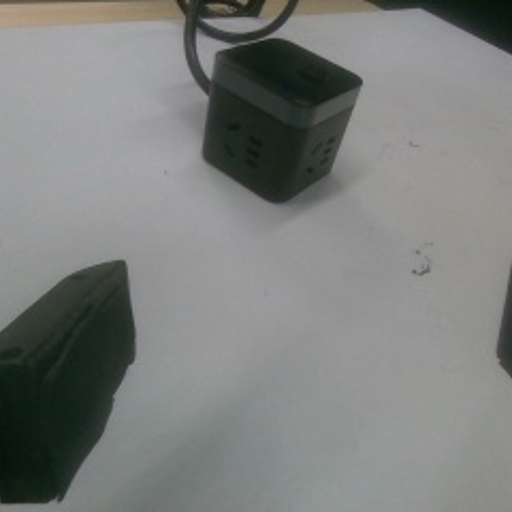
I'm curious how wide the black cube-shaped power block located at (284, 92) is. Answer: I'd say 7.2 cm.
